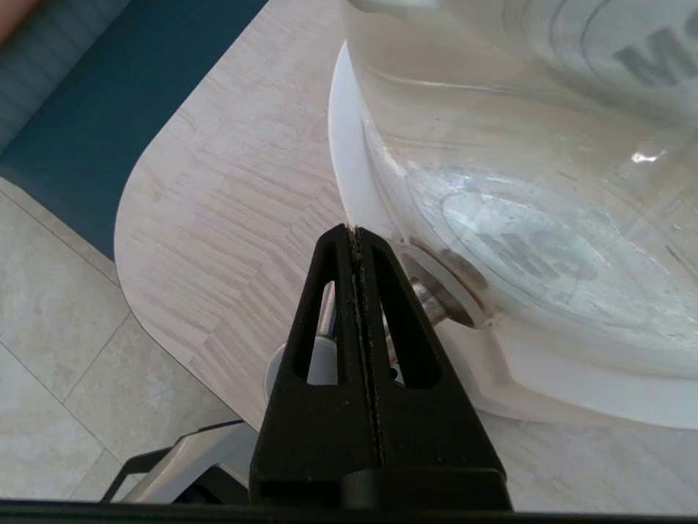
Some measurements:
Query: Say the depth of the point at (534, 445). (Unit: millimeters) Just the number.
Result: 336
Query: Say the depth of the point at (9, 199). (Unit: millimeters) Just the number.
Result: 1422
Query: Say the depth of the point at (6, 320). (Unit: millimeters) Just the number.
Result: 1286
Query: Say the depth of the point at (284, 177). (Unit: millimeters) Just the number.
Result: 434
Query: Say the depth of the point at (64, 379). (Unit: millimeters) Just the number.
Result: 1192
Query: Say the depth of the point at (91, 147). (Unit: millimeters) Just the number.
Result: 922
